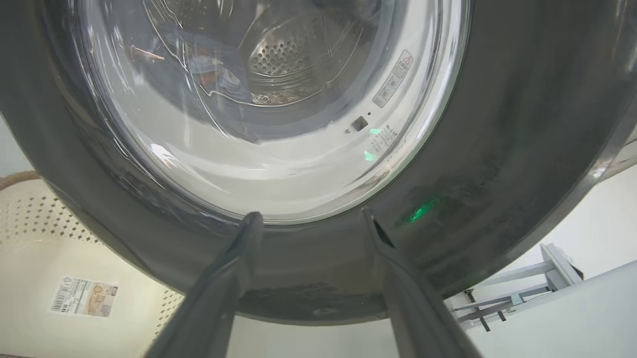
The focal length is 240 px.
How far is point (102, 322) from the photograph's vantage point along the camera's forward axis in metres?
0.360

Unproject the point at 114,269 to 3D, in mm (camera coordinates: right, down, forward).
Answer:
(-347, 169, 410)

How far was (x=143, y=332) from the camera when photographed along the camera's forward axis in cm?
38.7

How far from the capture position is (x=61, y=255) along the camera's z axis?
0.367 meters

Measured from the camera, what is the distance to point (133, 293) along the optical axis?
0.410 metres

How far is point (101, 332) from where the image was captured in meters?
0.352

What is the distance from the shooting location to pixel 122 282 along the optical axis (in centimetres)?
40.8

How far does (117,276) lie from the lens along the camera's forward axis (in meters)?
0.407

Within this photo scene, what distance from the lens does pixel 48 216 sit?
1.114ft

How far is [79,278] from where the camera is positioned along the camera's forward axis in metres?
0.368

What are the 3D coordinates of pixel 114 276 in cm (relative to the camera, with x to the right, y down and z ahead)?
(-34.3, 17.8, 40.4)
